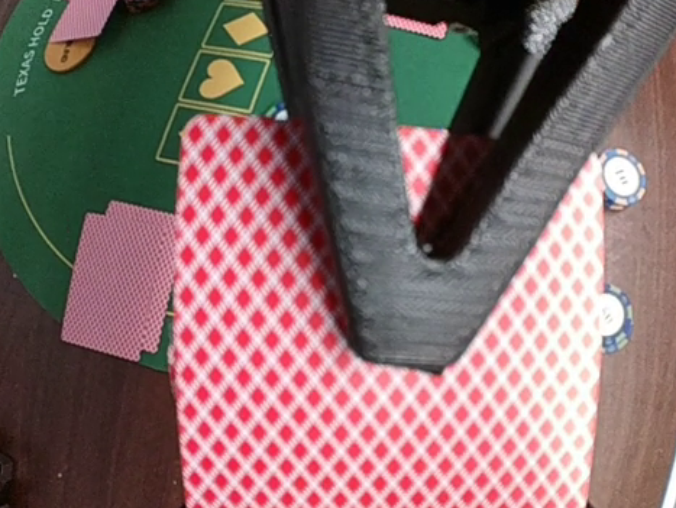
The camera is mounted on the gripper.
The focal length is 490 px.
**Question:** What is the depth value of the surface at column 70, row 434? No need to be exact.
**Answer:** I'd say 28 centimeters.

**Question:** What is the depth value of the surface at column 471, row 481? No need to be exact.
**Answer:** I'd say 6 centimeters.

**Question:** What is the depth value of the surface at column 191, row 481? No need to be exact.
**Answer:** I'd say 7 centimeters.

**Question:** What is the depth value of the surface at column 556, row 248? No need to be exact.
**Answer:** I'd say 7 centimeters.

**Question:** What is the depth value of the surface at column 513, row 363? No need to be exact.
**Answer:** I'd say 6 centimeters.

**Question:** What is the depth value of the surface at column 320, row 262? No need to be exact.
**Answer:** I'd say 7 centimeters.

